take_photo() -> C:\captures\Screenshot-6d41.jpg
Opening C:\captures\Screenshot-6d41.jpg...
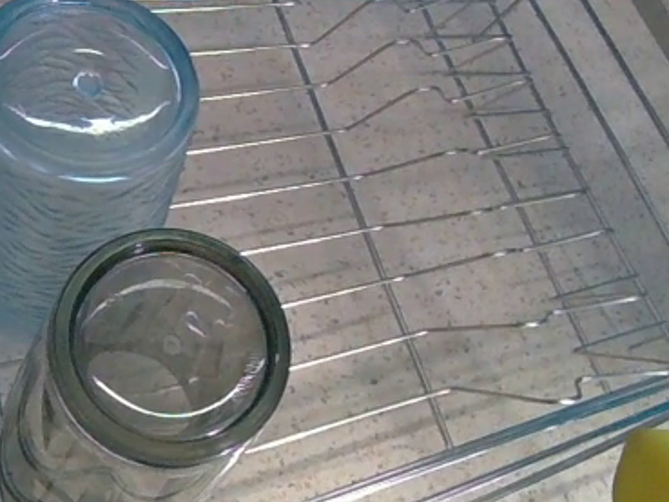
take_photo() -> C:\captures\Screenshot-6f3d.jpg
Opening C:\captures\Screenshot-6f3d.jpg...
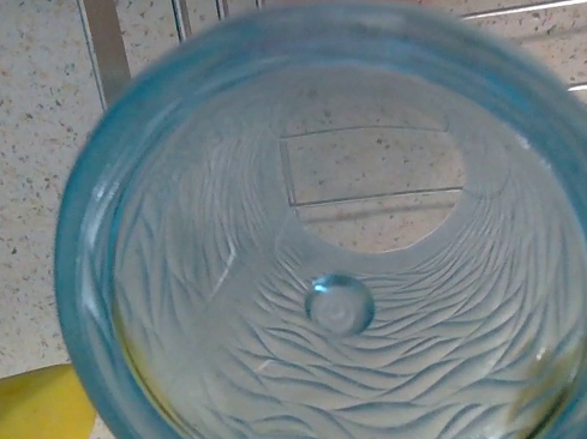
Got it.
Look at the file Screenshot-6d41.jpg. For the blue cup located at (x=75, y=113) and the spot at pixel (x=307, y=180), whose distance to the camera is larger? The spot at pixel (x=307, y=180), by depth.
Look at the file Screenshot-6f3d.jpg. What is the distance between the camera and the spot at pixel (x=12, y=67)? Approximately 8.8 in.
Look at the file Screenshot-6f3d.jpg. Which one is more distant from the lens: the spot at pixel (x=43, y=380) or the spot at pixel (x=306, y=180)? It would be the spot at pixel (x=306, y=180).
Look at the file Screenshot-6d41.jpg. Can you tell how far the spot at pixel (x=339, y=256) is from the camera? 15.7 in or so.
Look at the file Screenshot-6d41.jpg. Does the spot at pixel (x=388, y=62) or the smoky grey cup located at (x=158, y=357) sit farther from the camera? The spot at pixel (x=388, y=62) is farther.
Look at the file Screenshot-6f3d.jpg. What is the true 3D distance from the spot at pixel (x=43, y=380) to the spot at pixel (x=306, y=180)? About 5.7 in, straight-line.
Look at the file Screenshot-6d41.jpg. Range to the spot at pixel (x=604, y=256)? About 19.0 in from the camera.
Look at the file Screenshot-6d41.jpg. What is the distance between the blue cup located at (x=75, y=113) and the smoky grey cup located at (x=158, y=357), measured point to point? Roughly 2.8 in in a straight line.
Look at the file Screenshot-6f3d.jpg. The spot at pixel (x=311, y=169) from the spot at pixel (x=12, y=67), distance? About 5.9 in, straight-line.
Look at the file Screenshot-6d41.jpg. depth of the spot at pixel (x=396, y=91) The depth is 18.4 in.
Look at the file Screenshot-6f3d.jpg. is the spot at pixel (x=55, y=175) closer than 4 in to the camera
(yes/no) No
